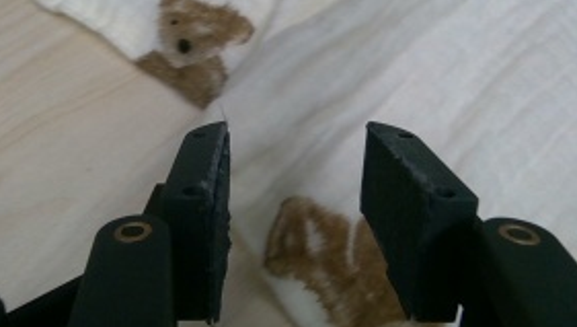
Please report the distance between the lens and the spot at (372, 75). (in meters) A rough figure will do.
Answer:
Approximately 0.16 meters.
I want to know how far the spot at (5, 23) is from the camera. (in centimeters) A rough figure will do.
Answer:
Approximately 16 centimeters.
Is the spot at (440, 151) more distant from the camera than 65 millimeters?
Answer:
Yes.
